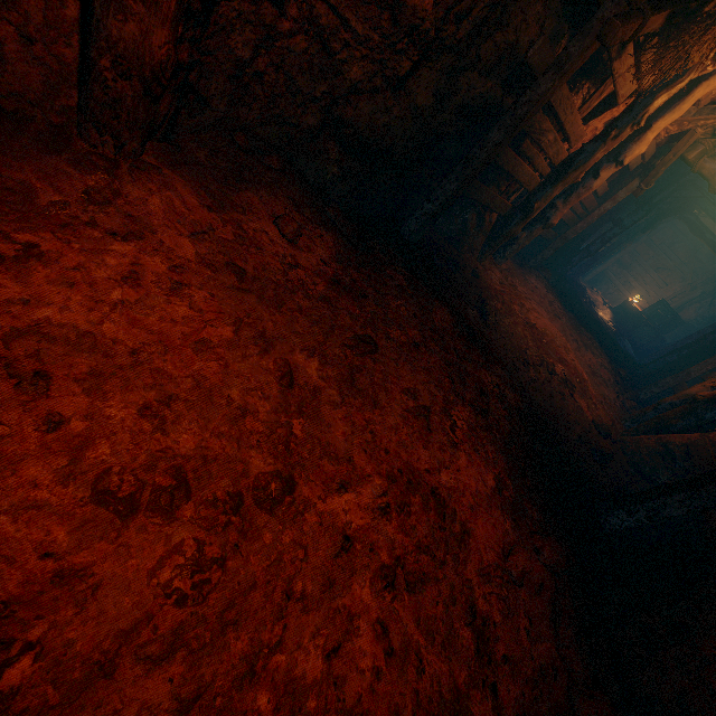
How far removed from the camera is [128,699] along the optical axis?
111cm

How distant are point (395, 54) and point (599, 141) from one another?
4.11 m

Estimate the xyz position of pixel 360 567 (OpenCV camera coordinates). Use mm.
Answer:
(14, 1053, 1797)

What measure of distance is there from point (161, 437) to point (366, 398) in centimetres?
133

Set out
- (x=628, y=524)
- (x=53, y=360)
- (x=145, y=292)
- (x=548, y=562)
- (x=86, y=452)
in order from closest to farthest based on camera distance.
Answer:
(x=86, y=452), (x=53, y=360), (x=145, y=292), (x=548, y=562), (x=628, y=524)

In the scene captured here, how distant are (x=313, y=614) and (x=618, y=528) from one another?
3703mm

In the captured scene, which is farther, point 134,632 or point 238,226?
point 238,226

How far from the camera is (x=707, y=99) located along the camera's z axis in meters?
5.97

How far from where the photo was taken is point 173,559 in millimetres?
1334

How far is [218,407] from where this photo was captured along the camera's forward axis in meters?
1.83

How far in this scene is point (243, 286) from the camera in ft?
7.90

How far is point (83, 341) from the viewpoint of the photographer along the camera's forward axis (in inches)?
64.2

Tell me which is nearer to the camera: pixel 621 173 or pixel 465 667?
pixel 465 667

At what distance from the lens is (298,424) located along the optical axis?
2.10 meters

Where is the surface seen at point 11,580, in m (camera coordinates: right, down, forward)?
(-1.02, 0.66, 1.06)

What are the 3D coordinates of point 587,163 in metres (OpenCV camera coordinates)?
(3.65, -3.08, 5.69)

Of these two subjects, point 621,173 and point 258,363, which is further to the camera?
point 621,173

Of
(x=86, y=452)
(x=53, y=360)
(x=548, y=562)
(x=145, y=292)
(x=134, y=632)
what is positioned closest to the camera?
(x=134, y=632)

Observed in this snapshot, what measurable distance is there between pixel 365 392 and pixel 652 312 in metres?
17.9

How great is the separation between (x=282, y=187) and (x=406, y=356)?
6.34 feet

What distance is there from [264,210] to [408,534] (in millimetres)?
2678

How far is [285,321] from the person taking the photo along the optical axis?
97.6 inches

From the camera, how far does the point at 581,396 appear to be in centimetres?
576
